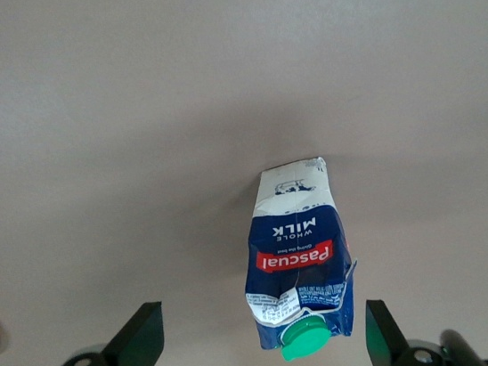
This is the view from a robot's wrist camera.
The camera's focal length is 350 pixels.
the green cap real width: 33 mm.
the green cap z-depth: 224 mm.
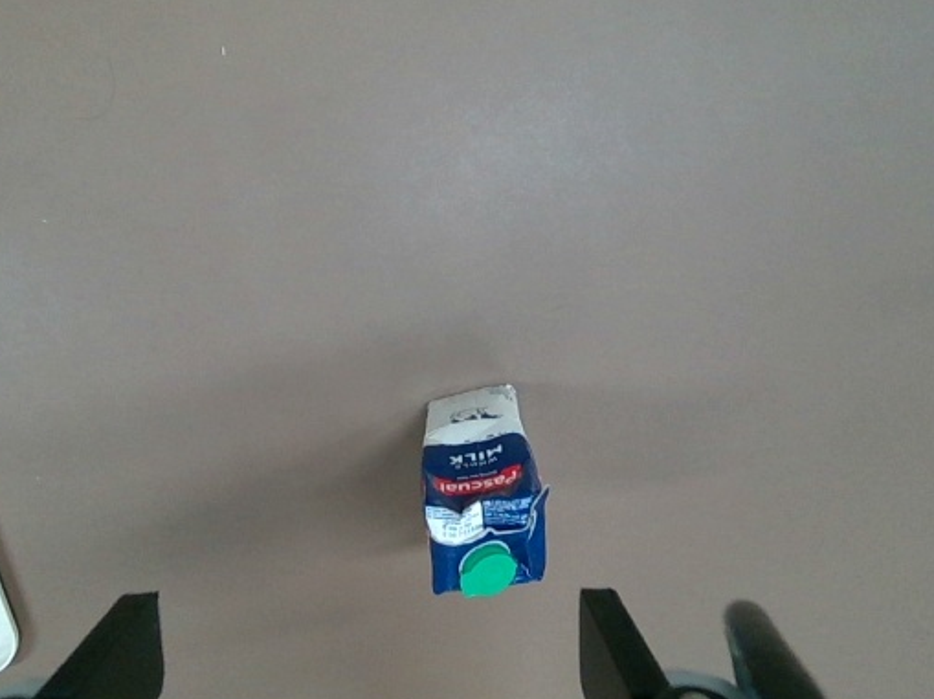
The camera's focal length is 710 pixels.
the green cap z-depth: 412 mm.
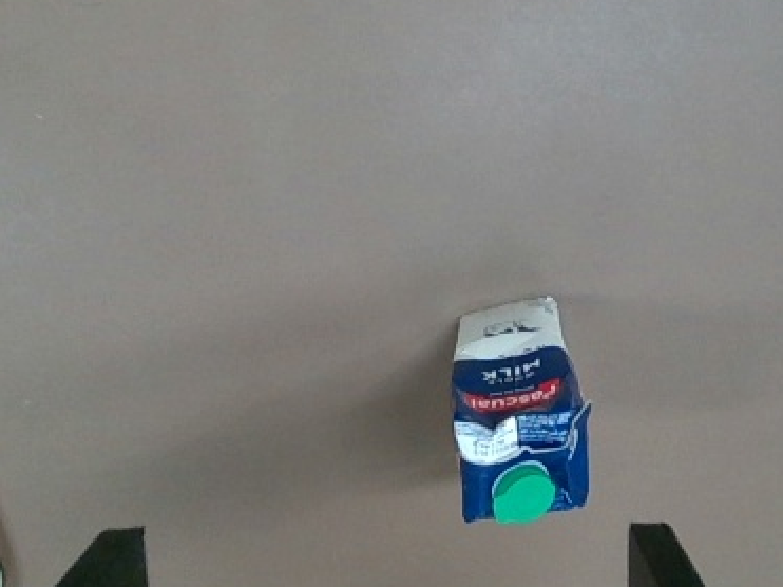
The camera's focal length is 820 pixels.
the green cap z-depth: 429 mm.
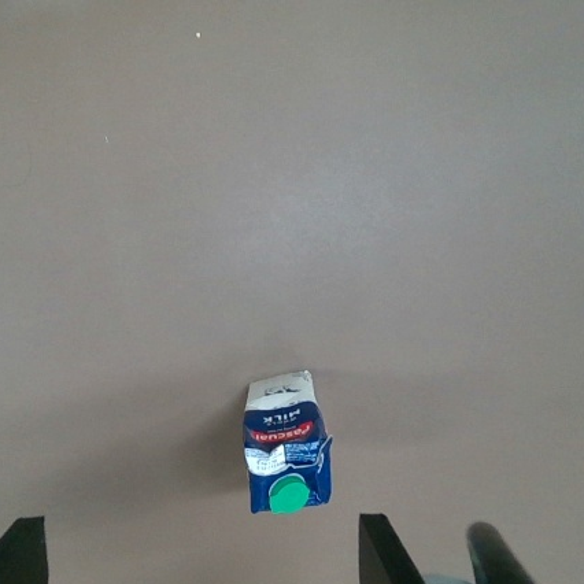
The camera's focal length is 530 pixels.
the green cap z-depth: 437 mm.
